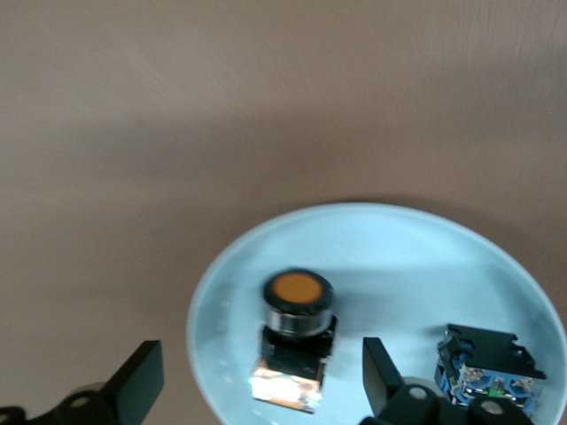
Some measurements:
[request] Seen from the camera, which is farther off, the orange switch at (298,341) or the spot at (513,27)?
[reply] the orange switch at (298,341)
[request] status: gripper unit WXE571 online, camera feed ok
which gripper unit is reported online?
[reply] The gripper unit online is WXE571.
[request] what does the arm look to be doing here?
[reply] picking or placing electrical parts
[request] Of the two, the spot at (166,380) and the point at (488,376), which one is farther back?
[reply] the spot at (166,380)
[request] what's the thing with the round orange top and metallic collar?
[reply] a push-button switch
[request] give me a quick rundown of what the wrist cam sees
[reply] A round light blue plate sits on a plain brownish surface, with a black push-button switch with an orange top and a black and blue component on it. Black gripper fingers show along the bottom edge, one of them over the plate.
